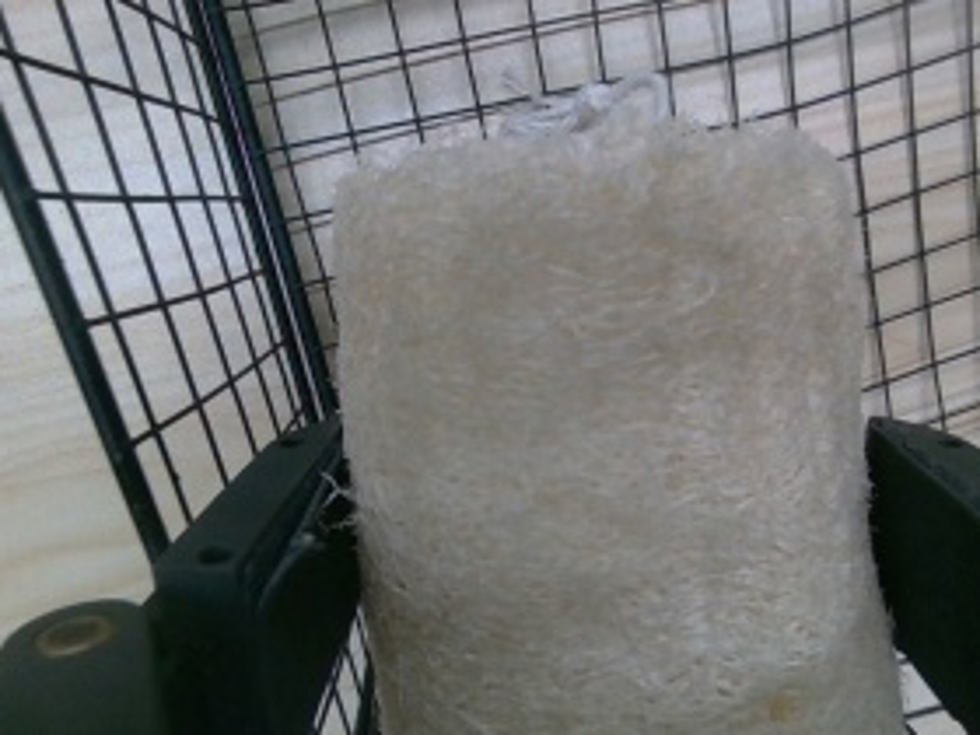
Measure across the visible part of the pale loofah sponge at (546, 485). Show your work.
Physical size ≈ 5.3 cm
Edge pixels: (359, 502), (861, 458)
Apparent size = sqrt((861 - 359)^2 + (502 - 458)^2) = 504 px
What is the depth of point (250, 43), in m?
0.14
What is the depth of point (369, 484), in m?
0.08
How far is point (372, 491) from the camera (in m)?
0.08
